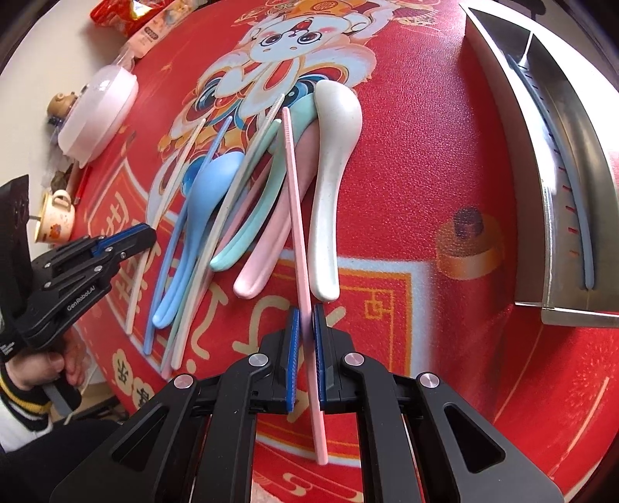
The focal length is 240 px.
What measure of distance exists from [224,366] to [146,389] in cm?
12.0

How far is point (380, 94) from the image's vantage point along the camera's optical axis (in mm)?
142

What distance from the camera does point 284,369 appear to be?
0.252ft

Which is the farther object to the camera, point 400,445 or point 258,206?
point 258,206

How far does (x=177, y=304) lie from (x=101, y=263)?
0.229 ft

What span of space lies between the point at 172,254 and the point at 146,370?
120mm

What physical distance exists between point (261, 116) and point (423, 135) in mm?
127

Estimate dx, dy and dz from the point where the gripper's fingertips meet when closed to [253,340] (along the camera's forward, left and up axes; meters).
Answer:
(0.015, 0.034, -0.017)

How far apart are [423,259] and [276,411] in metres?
0.104

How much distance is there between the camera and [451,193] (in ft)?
0.390

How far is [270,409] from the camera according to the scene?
65 mm

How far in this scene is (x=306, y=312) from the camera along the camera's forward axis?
0.380 feet

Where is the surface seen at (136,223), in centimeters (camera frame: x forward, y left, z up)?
(20.6, 17.9, 3.6)

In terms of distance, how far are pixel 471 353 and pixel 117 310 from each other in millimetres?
318

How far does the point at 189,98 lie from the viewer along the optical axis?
8.53 inches

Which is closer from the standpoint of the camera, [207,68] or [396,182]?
[396,182]

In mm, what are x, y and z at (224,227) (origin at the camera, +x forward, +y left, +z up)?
(160, 56, 21)

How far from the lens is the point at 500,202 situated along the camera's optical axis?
0.107m

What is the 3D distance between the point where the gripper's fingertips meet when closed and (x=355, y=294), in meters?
0.031

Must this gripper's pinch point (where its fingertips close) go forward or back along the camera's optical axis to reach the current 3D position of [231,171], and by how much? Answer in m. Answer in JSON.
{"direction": "forward", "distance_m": 0.027}

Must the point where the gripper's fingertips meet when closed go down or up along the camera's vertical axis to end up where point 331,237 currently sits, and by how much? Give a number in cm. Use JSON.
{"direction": "up", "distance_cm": 4.7}

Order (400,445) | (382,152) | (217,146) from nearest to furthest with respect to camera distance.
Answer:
(400,445) < (382,152) < (217,146)

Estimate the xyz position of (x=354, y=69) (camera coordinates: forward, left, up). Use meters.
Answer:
(0.152, -0.042, 0.158)

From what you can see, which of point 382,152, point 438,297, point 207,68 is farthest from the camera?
point 207,68

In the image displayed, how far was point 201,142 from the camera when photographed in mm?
190

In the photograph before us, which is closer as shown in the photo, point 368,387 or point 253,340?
point 368,387

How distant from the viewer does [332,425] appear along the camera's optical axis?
0.393 feet
